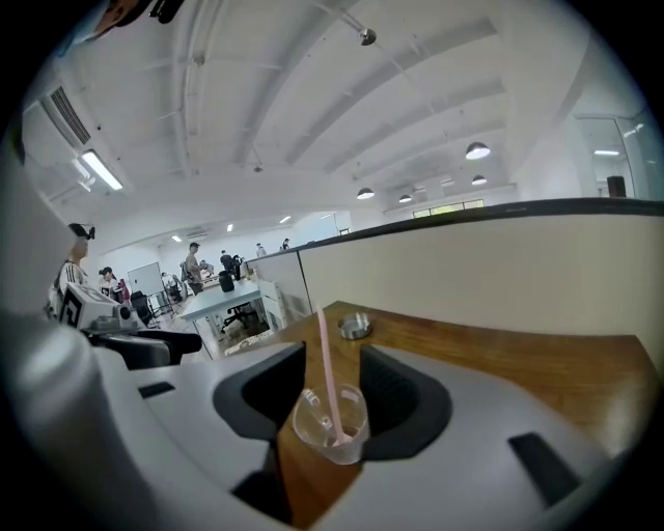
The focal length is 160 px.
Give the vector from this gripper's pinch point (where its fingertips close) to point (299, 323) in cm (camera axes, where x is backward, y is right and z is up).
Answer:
(-46.0, -12.4, -16.6)

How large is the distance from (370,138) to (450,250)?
4426 mm

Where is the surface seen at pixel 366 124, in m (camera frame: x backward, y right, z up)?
(-2.839, 0.756, 3.236)

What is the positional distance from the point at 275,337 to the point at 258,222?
522.3cm

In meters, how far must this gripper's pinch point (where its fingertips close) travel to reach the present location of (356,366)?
0.263

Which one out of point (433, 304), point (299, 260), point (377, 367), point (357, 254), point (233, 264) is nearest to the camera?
point (377, 367)

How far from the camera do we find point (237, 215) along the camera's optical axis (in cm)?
351.6

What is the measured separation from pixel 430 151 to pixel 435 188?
147.3 centimetres

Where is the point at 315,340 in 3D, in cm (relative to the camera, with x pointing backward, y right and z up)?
(-43.2, -5.3, -22.1)

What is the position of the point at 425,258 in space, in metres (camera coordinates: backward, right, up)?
(-0.378, 0.243, 0.018)

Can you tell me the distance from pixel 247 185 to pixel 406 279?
4512 millimetres

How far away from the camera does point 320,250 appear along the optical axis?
2.363 ft

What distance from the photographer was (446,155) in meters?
3.412

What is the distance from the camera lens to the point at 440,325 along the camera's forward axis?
359 mm

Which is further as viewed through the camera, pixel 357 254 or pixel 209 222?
pixel 209 222

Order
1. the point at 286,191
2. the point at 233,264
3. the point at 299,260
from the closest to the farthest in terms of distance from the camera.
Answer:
1. the point at 299,260
2. the point at 233,264
3. the point at 286,191

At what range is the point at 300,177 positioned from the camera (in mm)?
4220

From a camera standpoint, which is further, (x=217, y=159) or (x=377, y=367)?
(x=217, y=159)

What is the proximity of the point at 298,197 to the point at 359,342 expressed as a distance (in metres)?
4.582

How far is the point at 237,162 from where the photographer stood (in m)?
3.095

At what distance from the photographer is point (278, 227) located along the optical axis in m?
5.170

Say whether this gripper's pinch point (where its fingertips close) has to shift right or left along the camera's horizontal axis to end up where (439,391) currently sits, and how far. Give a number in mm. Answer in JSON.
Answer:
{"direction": "right", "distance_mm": 49}

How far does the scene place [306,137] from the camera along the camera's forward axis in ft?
9.931

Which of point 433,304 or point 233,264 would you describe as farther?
point 233,264

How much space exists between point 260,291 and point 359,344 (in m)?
0.971

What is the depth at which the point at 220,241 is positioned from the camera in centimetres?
446.6

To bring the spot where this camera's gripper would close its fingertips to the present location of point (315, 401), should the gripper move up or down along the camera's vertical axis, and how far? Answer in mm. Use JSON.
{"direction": "down", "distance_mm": 116}
